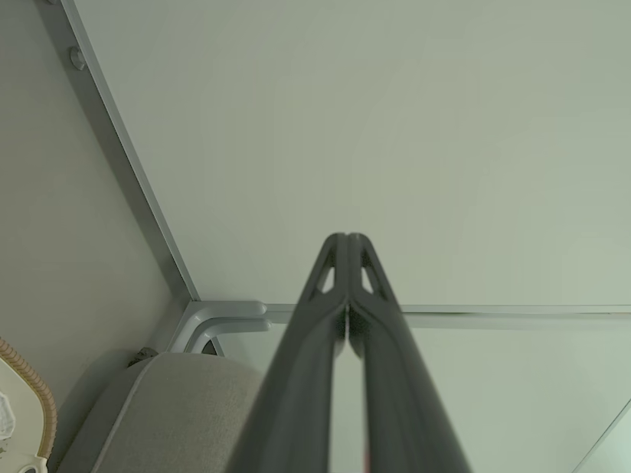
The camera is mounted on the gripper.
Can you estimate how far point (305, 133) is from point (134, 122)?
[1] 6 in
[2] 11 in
2
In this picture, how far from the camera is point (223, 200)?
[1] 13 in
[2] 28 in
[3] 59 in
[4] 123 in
2
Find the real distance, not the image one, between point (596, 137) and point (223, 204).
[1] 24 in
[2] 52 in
1
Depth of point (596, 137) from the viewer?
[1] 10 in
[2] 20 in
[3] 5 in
2
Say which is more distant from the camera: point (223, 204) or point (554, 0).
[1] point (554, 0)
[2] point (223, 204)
2
